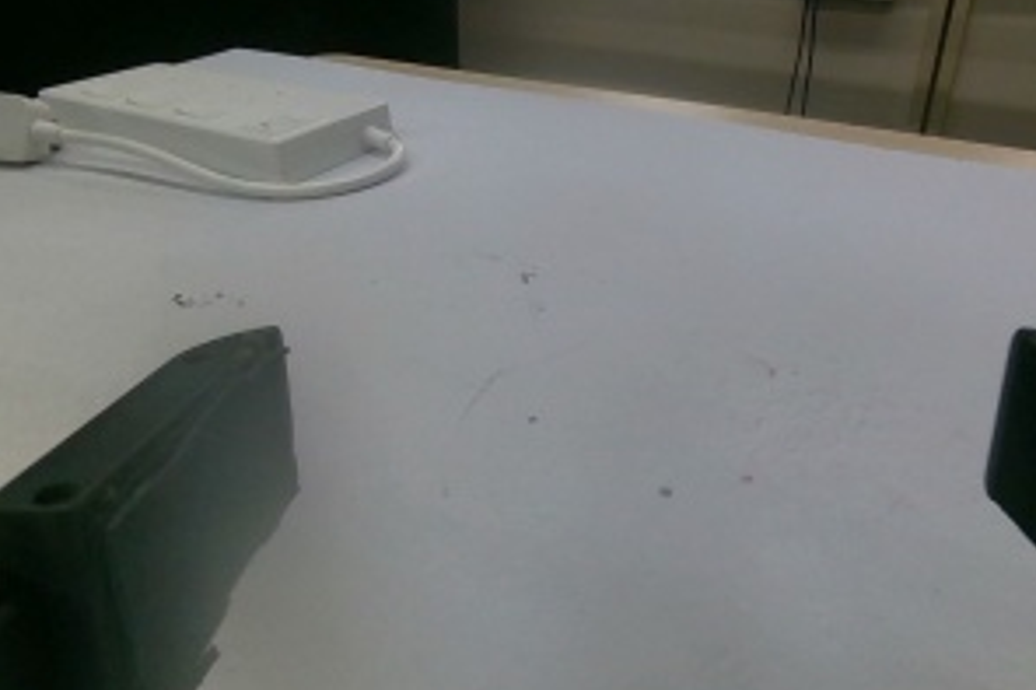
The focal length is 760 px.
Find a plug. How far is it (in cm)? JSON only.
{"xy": [12, 117], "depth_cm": 40.4}
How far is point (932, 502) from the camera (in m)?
0.188
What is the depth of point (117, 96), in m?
0.442
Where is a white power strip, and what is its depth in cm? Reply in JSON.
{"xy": [267, 131], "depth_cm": 38.3}
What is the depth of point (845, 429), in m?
0.214
